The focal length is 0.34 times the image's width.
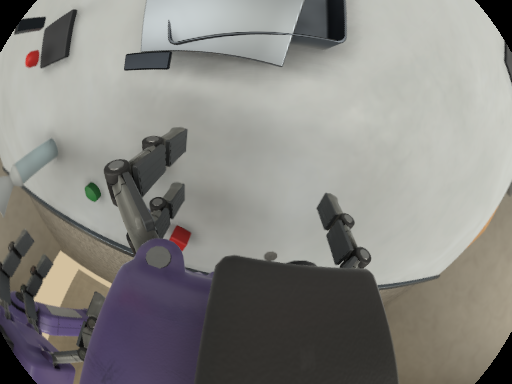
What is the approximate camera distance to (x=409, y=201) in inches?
10.50

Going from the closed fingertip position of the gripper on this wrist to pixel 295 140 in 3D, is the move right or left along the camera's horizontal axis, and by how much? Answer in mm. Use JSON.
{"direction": "right", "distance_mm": 52}

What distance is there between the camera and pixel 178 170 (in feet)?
0.832

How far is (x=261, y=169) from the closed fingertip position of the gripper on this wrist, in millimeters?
97

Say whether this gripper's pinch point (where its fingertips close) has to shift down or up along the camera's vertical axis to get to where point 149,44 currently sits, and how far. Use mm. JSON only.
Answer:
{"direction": "up", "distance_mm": 146}

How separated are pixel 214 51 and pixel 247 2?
5.8cm

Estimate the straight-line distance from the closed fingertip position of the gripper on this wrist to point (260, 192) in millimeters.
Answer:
117

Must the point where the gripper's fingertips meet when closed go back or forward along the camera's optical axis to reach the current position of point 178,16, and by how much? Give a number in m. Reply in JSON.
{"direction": "back", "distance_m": 0.060}

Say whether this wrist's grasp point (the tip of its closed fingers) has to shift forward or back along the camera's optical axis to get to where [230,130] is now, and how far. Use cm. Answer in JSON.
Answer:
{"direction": "forward", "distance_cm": 6.2}

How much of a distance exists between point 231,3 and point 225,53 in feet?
0.172

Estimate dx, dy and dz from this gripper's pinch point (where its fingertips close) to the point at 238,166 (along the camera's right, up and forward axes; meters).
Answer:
(-0.024, 0.029, 0.092)

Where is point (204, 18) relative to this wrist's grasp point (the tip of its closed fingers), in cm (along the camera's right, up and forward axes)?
(-4.6, 15.1, -5.6)

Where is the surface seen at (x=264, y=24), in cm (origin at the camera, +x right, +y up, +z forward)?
(0.7, 14.6, 10.3)

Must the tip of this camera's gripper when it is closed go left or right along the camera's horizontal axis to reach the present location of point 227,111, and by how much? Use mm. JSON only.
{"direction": "left", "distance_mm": 35}

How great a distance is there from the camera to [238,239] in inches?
13.42

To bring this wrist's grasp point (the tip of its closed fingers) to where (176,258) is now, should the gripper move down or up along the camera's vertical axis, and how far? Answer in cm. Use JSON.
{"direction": "down", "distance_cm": 2.6}

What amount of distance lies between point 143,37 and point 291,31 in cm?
15.0

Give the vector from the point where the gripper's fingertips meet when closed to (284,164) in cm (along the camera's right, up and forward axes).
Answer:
(4.0, 3.2, 8.7)

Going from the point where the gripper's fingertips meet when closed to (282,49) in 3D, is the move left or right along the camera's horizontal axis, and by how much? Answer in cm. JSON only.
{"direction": "right", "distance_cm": 2.4}

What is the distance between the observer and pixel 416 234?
0.329 meters
